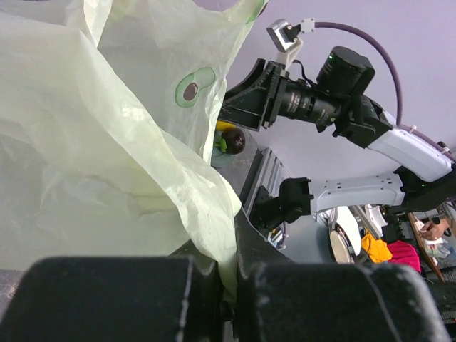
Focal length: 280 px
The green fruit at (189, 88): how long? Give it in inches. 1.0 inches
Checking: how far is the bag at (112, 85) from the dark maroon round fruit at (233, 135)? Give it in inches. 23.6 inches
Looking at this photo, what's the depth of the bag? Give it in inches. 3.1 inches
